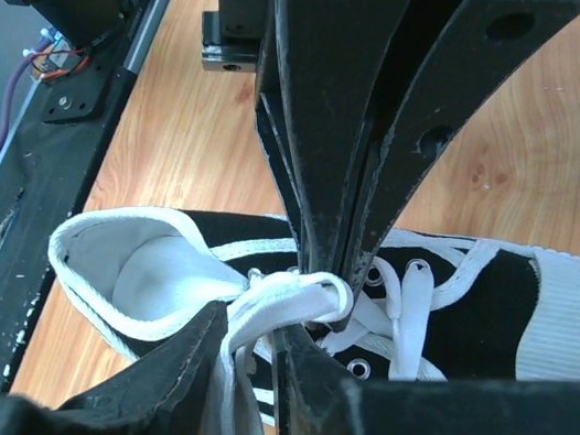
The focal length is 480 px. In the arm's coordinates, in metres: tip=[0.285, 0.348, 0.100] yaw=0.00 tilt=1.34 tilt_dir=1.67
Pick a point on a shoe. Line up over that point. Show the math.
Shoe: pixel (475, 306)
Spot straight below the gripper: (330, 369)
Offset right in the picture: about 0.066 m
Offset up in the picture: about 0.007 m
Picture right, in the arm's axes = (cos(yaw), sin(yaw)) = (cos(0.00), sin(0.00)) = (1.000, 0.000)
Picture up, in the arm's axes = (-sin(yaw), cos(yaw)) = (0.000, 1.000)
Move = offset right * picture right + offset up * picture up = 0.066 * (1.000, 0.000) + 0.007 * (0.000, 1.000) = (0.066, 0.007) m
New position = tip + move = (0.285, 0.348) + (0.066, 0.007) = (0.351, 0.355) m
Distance to move = sqrt(0.066^2 + 0.007^2) = 0.066 m
Lined up before moving (within 0.02 m)? 0.066 >= 0.02, so no
